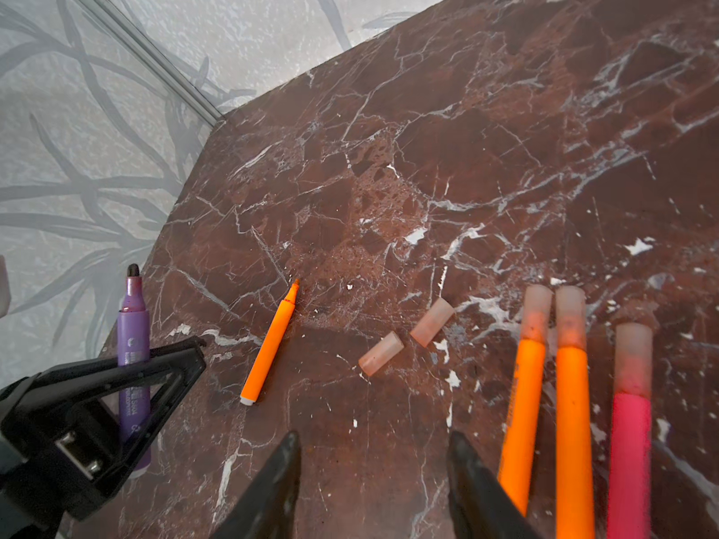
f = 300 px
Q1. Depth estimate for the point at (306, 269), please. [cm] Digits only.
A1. 34.0

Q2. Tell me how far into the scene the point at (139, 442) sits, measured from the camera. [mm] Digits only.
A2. 181

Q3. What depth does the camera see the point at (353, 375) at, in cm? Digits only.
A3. 25.3

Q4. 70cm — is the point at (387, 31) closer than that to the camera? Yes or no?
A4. yes

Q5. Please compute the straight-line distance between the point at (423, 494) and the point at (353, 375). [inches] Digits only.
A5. 3.6

